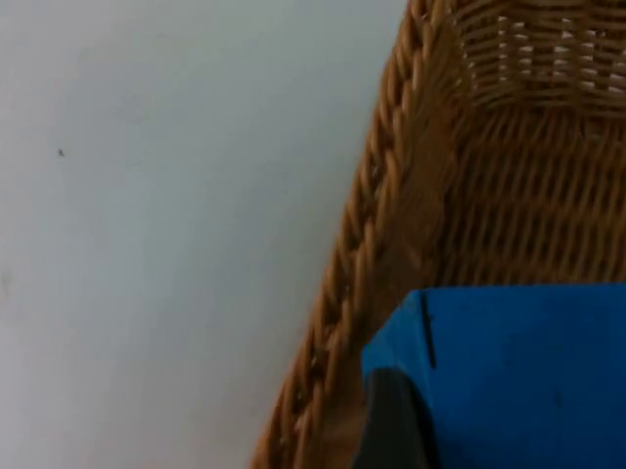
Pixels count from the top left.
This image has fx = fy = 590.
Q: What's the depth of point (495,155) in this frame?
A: about 24.4 centimeters
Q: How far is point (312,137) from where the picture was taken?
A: about 25.8 centimeters
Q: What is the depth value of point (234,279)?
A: about 23.6 centimeters
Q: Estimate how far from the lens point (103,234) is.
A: about 24.1 centimeters
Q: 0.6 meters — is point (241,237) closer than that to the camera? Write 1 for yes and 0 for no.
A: 1
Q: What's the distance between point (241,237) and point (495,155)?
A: about 10.9 centimeters
